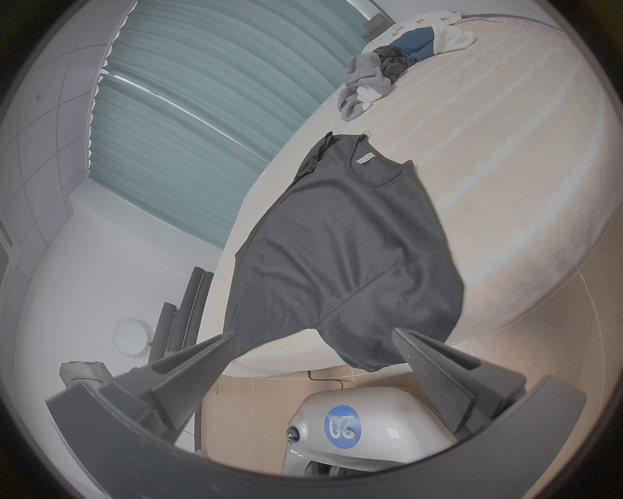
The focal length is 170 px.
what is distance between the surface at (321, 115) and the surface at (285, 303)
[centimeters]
approx. 96.6 cm
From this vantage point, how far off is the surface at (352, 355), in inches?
approx. 6.7 in
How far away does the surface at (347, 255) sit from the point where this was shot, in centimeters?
approx. 21.2 cm
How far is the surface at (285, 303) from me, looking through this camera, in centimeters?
approx. 26.9 cm
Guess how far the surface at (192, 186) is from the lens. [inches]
approx. 68.6 in
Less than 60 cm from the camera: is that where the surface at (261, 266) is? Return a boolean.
true
